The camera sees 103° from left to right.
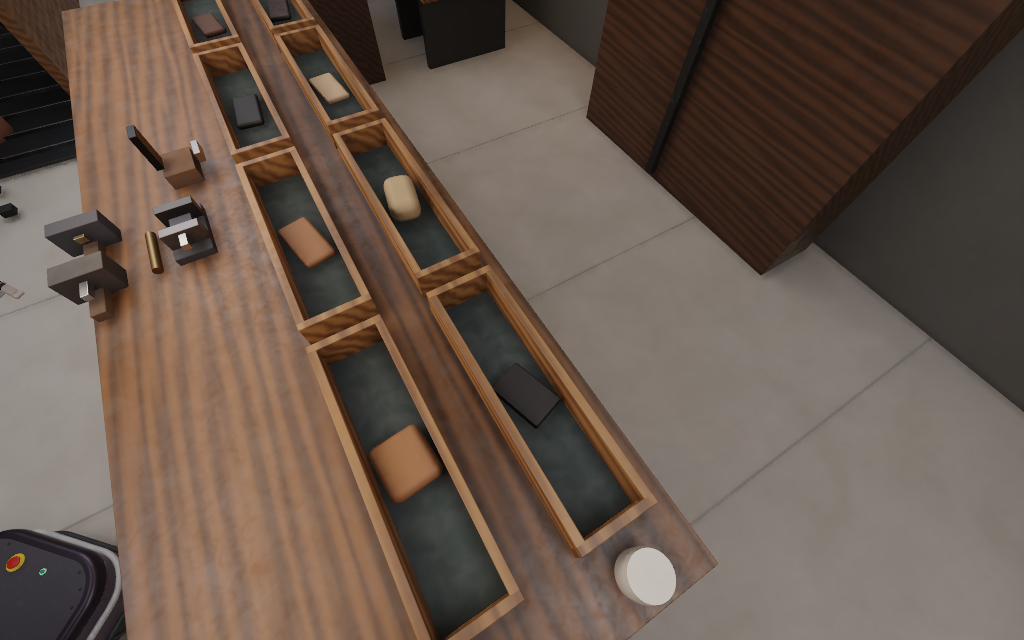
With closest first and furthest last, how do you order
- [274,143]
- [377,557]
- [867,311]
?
[377,557], [274,143], [867,311]

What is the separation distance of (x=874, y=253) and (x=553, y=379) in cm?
214.8

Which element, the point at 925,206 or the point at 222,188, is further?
the point at 925,206

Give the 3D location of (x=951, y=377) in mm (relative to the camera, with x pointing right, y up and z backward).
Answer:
(2074, -271, -1923)

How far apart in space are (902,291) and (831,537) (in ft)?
4.321

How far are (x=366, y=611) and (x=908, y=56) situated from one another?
219.0 cm

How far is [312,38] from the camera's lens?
1668mm

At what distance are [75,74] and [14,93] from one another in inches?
87.11

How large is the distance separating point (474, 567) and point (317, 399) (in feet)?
1.677

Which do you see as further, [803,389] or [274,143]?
[803,389]

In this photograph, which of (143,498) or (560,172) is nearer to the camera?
(143,498)

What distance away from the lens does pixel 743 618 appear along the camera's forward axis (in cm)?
143.3

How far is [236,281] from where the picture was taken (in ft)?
3.674

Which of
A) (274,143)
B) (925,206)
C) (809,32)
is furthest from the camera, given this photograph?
(925,206)

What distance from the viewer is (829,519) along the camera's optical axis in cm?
160.1

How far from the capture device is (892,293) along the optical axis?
209.3cm

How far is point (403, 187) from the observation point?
3.943ft

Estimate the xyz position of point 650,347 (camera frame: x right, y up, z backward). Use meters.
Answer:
(0.669, -0.133, -1.967)

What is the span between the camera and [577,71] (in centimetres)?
317.7

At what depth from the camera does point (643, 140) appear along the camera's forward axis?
2.506m

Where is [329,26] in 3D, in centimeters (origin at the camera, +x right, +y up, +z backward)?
(-117.4, 188.8, -262.0)

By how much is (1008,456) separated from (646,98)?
237.4cm

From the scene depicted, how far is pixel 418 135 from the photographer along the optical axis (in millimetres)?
2739
